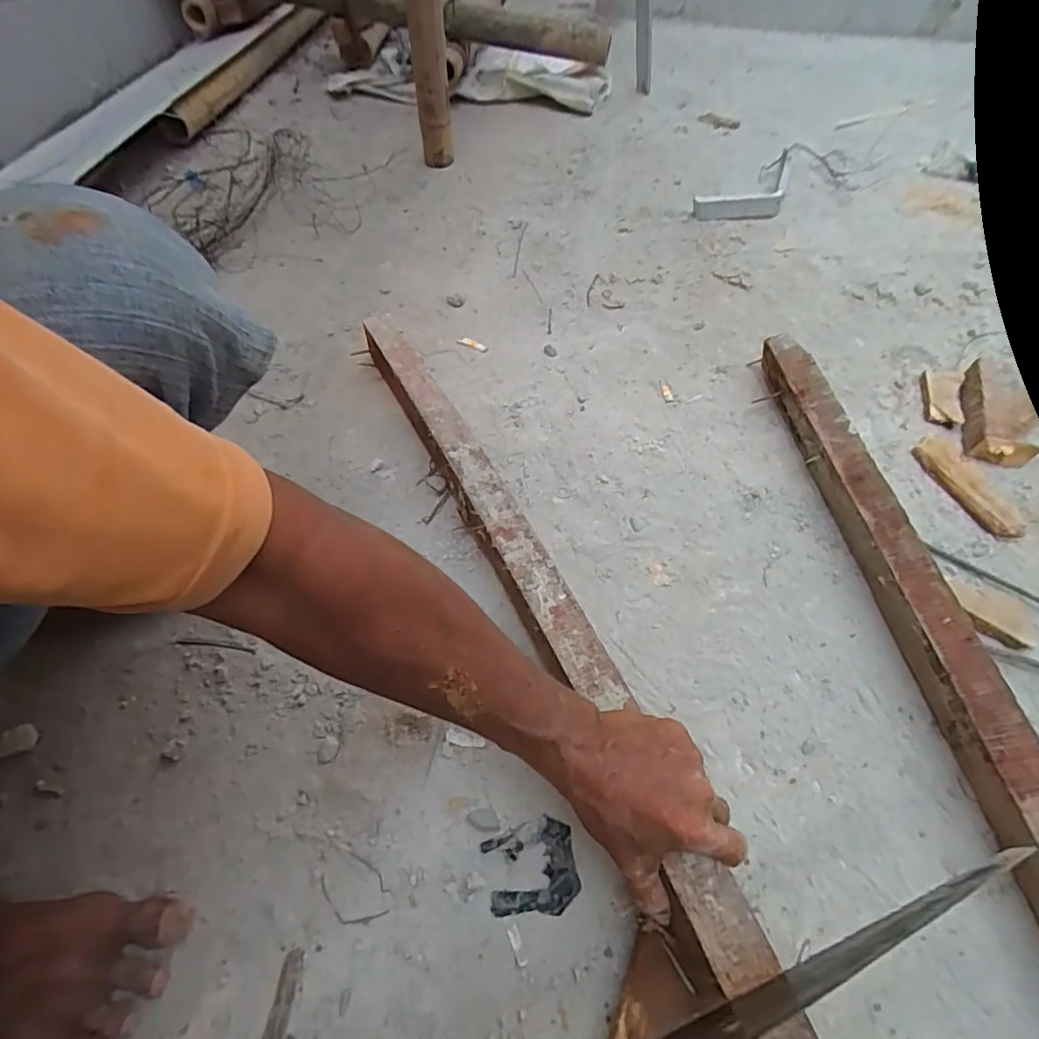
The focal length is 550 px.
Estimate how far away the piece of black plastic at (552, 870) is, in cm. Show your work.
Edges: (545, 814), (545, 915)
Physical span ≈ 7.6 cm
Apparent span = 915 − 814 = 101 px
Depth = focal length × physical span ÷ apparent span = 550 × 7.6 ÷ 101 = 41.4 cm
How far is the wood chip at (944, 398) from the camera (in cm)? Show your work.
Edges: (941, 370), (941, 426)
Physical span ≈ 6.9 cm
Apparent span = 426 − 370 = 56 px
Depth = focal length × physical span ÷ apparent span = 550 × 6.9 ÷ 56 = 67.8 cm
